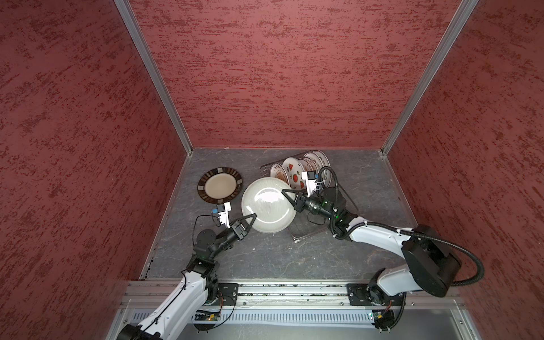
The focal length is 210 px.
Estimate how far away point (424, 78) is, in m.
0.927
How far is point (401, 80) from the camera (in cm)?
95.9
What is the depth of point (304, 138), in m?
1.226
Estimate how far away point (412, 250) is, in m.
0.444
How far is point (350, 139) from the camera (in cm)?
122.6
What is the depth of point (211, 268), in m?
0.632
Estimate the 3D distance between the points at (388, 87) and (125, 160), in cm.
116.7
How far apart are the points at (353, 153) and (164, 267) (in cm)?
111.1
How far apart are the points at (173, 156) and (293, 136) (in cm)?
67.7
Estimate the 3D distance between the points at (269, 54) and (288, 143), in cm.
52.4
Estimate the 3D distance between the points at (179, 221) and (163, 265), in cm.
19.1
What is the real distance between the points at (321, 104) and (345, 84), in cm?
14.3
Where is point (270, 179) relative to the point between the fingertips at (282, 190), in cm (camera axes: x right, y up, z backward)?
-4.7, 4.2, 1.0
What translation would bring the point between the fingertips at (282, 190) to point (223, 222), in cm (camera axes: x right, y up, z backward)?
-21.1, -10.6, 5.8
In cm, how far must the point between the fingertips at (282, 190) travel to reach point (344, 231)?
26.2
